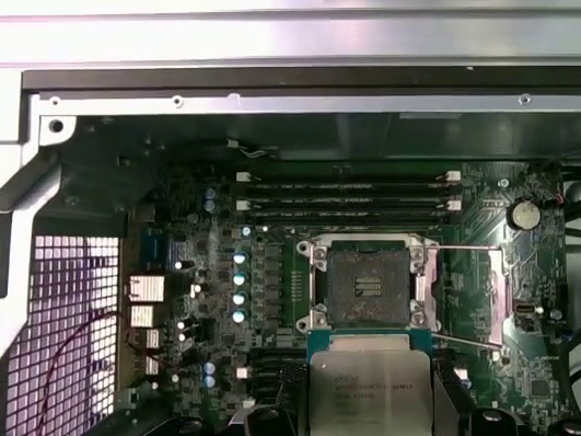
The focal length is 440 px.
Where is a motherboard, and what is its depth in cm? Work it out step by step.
Location: (231, 231)
Edges: (130, 290), (567, 297)
Span in pixels = √((567 − 130)² + (297 − 290)²) = 437 px
Physical span ≈ 30.2 cm
Depth = focal length × physical span / span in pixels = 440 × 30.2 / 437 = 30.4 cm
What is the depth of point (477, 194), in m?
0.317
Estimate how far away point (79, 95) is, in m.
0.172
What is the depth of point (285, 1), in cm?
34.5
